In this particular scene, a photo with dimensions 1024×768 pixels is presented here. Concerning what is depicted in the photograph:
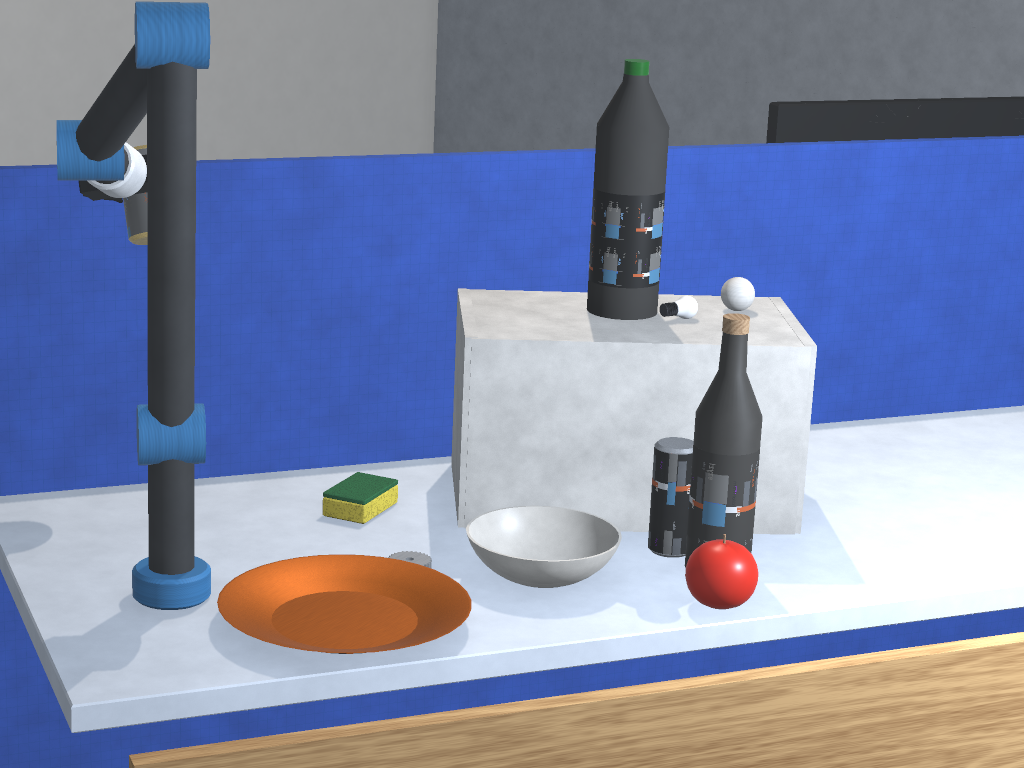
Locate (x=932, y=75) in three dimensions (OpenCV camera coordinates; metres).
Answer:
(1.087, -0.797, 5.323)

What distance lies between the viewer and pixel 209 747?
168.3 cm

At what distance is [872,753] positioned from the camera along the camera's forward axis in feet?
6.343

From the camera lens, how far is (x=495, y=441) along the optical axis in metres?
2.448

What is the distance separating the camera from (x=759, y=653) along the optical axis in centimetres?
314.9

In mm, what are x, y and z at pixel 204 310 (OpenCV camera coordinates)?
(-397, -95, 2658)

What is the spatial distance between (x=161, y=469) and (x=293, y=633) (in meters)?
0.223

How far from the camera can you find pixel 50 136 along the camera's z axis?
18.043 ft

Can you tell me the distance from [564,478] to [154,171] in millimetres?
674

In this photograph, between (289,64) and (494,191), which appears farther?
(289,64)

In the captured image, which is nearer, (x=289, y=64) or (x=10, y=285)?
(x=10, y=285)

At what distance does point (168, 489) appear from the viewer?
7.149 feet

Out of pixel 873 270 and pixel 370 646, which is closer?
pixel 370 646

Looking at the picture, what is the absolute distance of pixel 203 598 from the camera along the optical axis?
221.9 centimetres

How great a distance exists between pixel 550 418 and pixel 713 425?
22.6 cm

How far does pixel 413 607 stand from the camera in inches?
87.67

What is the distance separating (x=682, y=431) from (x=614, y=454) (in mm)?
86
